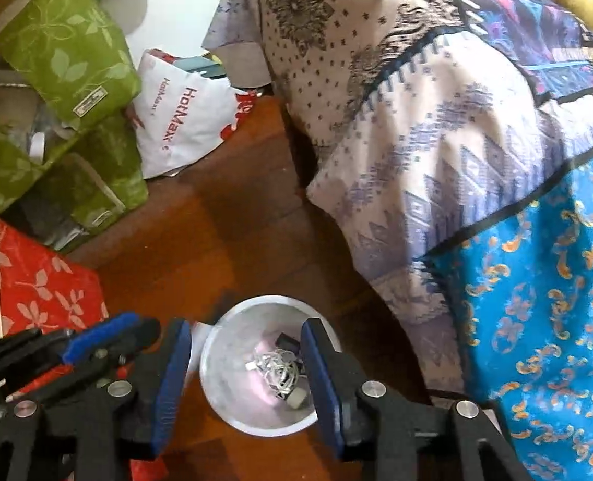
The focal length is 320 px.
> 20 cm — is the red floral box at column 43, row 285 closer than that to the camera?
no
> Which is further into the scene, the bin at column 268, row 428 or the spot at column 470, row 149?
the bin at column 268, row 428
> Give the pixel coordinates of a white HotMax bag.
column 184, row 118
